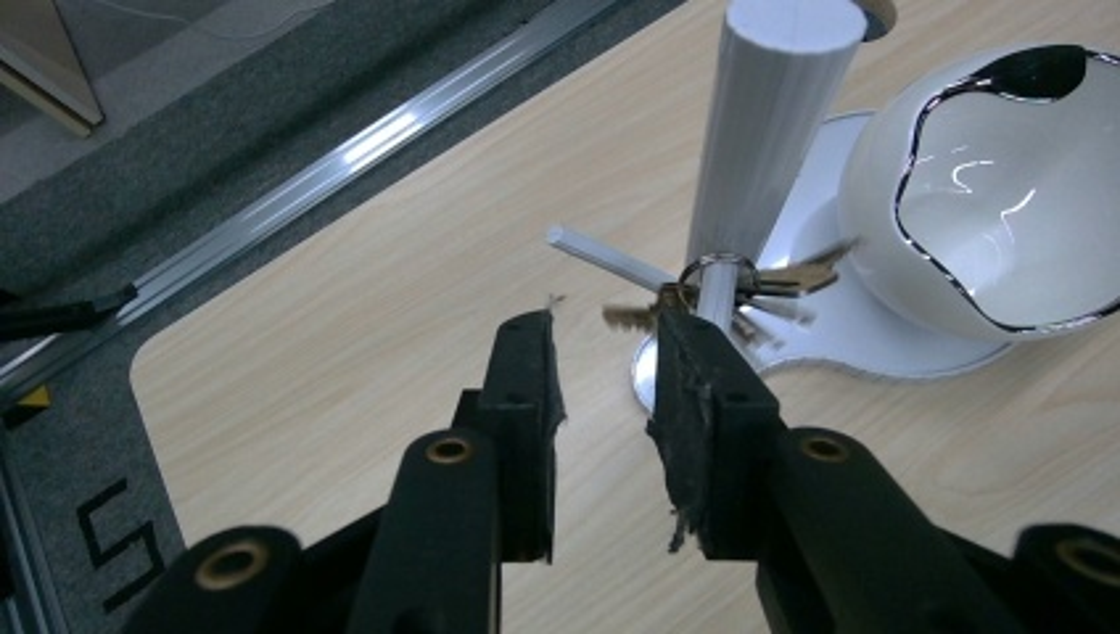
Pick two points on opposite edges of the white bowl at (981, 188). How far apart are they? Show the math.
Actual size ≈ 12.2 cm
Edges: (980, 56), (980, 336)
Size in the image = 336 − 56 = 280 px
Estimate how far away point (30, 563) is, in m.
0.98
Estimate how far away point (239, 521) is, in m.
0.34
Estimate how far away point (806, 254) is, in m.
0.34
